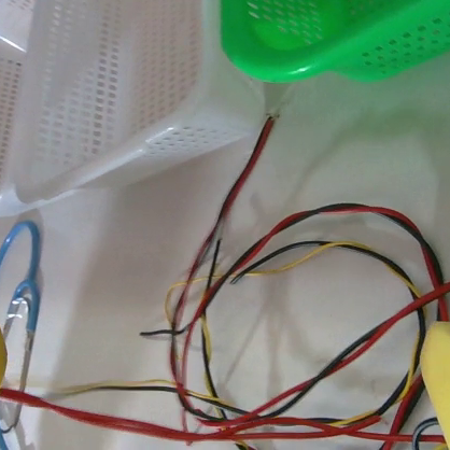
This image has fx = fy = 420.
**On which side should I place a label so it stays clear of the green basket @ x=359, y=5, left or right?**
left

**Swinging the camera left or right would put the green basket @ x=359, y=5 farther from the centre of view. Which is it?**
left

